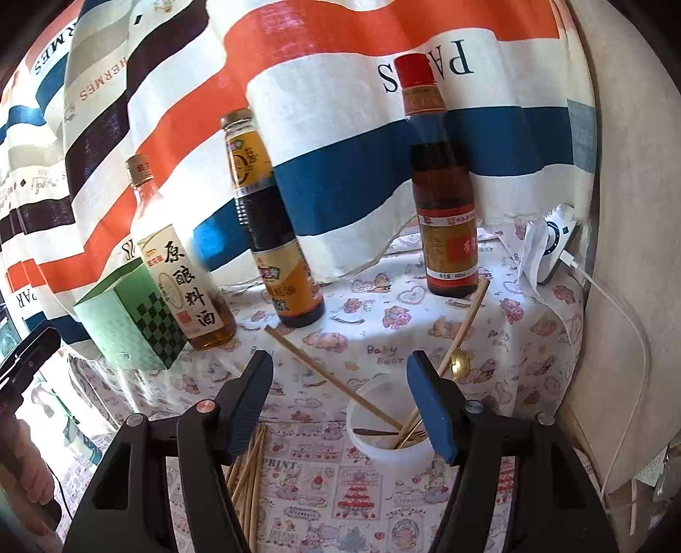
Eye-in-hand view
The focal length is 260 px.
Point (310, 293) has a depth from the camera of twenty-eight centimetres.
In camera coordinates, point (470, 131) has a depth of eighteen centimetres.
The picture puts point (417, 335) at a depth of twenty-five centimetres.
The vector from point (539, 288) to point (194, 86) has a length of forty-four centimetres.
